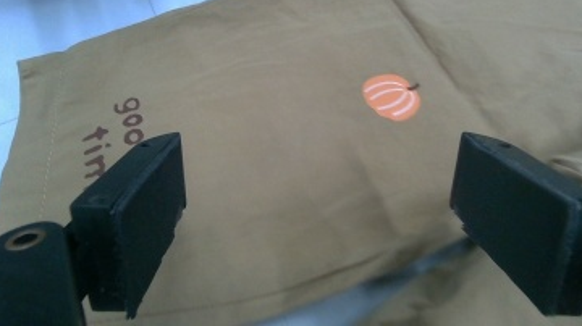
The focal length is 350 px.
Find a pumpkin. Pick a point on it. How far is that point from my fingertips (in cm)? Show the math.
Where the fingertips would meet: at (313, 152), depth ≈ 11.2 cm
Pumpkin: at (390, 97), depth ≈ 16.7 cm
Ahead = object depth - fingertip depth = 16.7 - 11.2 = 5.5 cm
Right of the fingertips ≈ 4.1 cm
Down from the fingertips ≈ -2.3 cm
Straight-line distance = √(ahead² + right² + down²) = √(5.5² + 4.1² + (-2.3)²) = 7.2 cm
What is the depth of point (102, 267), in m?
0.065
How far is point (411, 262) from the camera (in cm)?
12.8
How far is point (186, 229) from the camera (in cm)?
14.3
